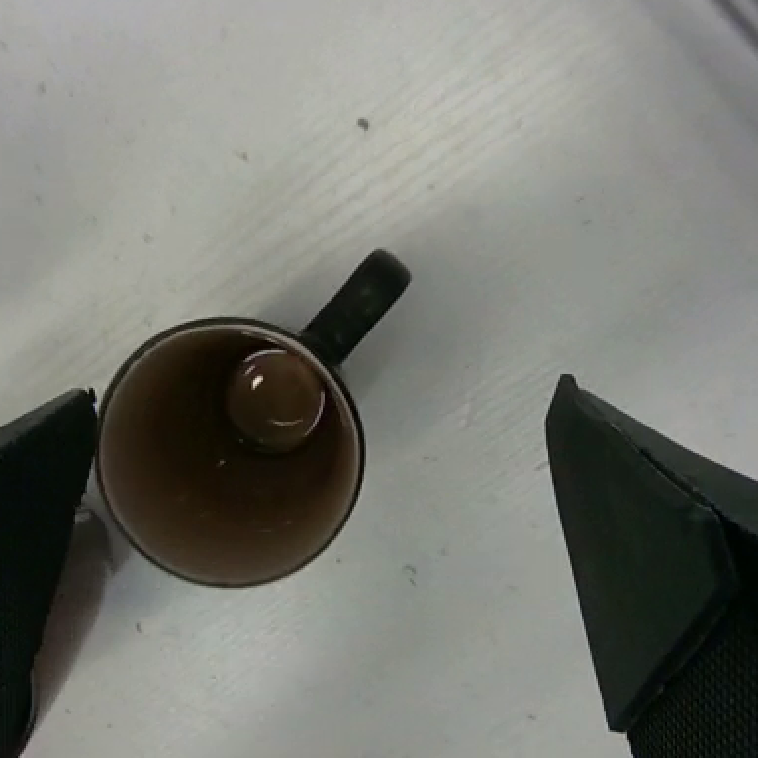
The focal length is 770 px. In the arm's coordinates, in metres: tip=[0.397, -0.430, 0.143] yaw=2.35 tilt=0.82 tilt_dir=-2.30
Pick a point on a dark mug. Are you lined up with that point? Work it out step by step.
Dark mug: pixel (228, 466)
Spot straight below the gripper: (357, 373)
Error right in the picture ≈ -0.041 m
Error up in the picture ≈ -0.029 m
Picture right, in the arm's axes = (cos(yaw), sin(yaw)) = (cos(2.35), sin(2.35)) = (-0.703, 0.711)
Picture up, in the arm's axes = (-sin(yaw), cos(yaw)) = (-0.711, -0.703)
Move = error right · picture right + error up · picture up = -0.041 · (-0.703, 0.711) + (-0.029) · (-0.711, -0.703) = (0.049, -0.009) m
New position = tip + move = (0.397, -0.430) + (0.049, -0.009) = (0.446, -0.439) m
Distance to move = √(0.049² + (-0.009)²) = 0.050 m
Lined up (within 0.02 m)? 0.050 ≥ 0.02, so no
